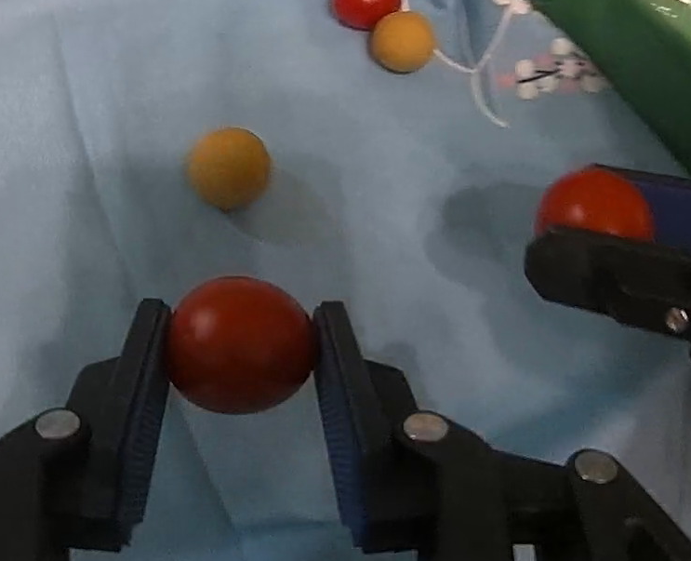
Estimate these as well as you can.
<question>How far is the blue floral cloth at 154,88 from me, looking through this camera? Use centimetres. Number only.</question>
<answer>19.7</answer>
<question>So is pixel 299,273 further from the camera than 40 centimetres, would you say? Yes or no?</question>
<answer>No</answer>
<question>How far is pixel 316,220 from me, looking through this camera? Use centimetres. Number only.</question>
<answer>19.0</answer>
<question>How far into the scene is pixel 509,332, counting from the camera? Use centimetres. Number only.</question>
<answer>18.4</answer>
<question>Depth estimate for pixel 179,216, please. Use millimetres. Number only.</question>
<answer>180</answer>
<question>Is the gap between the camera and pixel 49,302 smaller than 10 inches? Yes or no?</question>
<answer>Yes</answer>
